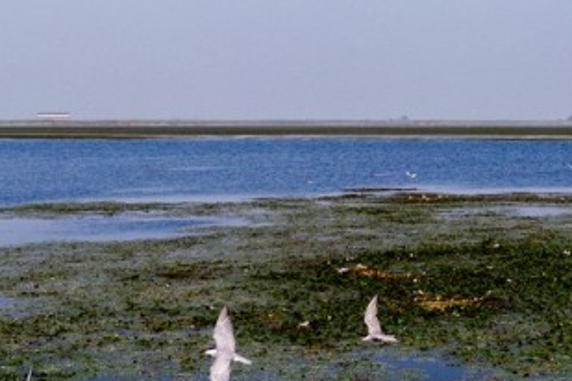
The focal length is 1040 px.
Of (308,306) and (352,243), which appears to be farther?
(352,243)

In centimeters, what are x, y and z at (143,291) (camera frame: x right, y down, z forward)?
(-436, 312, 3328)

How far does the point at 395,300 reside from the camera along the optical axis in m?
30.4

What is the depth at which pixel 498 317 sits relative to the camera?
1088 inches

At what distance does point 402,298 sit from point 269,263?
885cm

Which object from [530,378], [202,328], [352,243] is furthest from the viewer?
[352,243]

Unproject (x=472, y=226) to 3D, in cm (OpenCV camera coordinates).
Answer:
(914, 179, 5044)

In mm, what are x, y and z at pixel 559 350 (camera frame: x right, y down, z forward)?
(6214, 3654, 23325)

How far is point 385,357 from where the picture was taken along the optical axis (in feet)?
77.1

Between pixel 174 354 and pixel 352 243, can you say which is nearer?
pixel 174 354

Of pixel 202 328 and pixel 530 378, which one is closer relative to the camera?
pixel 530 378

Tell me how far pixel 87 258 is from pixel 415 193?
37.1m

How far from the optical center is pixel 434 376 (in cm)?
2173

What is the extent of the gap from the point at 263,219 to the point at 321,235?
371 inches

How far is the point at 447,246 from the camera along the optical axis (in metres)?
42.0

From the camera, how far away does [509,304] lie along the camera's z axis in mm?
29351

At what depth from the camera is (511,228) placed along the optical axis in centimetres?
4899

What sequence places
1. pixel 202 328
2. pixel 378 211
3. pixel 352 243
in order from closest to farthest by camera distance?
pixel 202 328
pixel 352 243
pixel 378 211

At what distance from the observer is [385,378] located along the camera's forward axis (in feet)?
71.1

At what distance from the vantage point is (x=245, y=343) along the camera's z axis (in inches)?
997

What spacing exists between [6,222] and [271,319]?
32.6 metres

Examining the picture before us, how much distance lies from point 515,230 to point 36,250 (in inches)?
835

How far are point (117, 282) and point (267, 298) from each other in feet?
20.9
